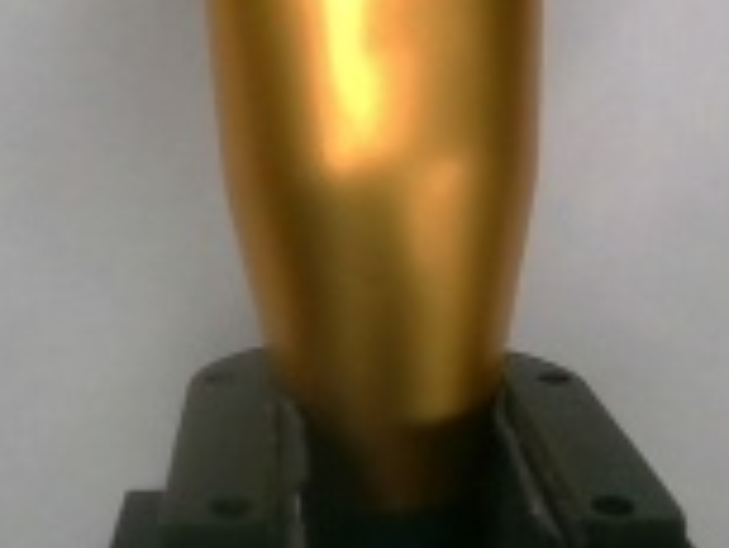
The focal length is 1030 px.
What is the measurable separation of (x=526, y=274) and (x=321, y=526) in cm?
6.4

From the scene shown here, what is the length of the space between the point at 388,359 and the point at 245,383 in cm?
1.7

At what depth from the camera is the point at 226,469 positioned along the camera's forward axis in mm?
74

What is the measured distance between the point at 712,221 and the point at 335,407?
0.084 meters

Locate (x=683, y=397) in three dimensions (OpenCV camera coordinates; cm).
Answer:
(4.2, 1.7, 13.9)

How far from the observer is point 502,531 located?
80 mm

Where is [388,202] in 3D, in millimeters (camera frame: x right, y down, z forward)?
(2, -5, 74)

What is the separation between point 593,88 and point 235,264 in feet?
0.177

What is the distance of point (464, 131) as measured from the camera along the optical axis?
7.5 centimetres

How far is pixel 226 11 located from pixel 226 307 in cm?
6.0

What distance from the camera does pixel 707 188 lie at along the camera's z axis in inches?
5.71

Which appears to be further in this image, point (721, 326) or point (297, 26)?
point (721, 326)

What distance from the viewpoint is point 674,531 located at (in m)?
0.071

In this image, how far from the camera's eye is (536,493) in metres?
0.076

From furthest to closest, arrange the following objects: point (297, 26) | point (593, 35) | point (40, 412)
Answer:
1. point (593, 35)
2. point (40, 412)
3. point (297, 26)

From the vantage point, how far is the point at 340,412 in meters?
0.078

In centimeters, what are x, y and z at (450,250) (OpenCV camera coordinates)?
(0.6, -0.2, 7.5)

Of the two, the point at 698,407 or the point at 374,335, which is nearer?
the point at 374,335

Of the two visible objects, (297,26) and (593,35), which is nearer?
(297,26)

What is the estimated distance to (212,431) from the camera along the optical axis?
0.081 meters

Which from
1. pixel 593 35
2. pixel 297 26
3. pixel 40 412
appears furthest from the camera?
pixel 593 35

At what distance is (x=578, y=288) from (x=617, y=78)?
0.029 metres

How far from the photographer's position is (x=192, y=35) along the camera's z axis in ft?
0.445
